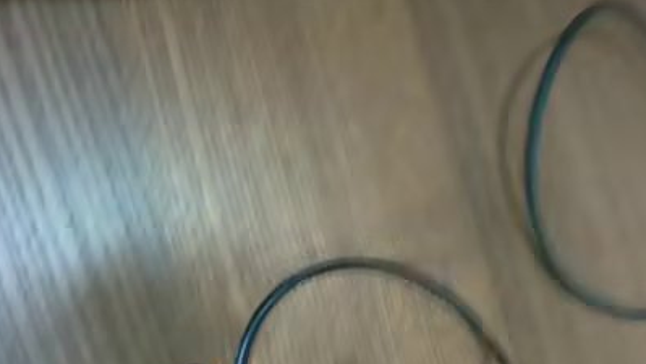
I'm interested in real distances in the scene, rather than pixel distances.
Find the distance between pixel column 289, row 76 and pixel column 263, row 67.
9 mm
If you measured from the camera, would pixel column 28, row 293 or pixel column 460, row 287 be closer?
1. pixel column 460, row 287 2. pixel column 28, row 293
2
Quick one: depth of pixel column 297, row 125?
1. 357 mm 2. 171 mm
2
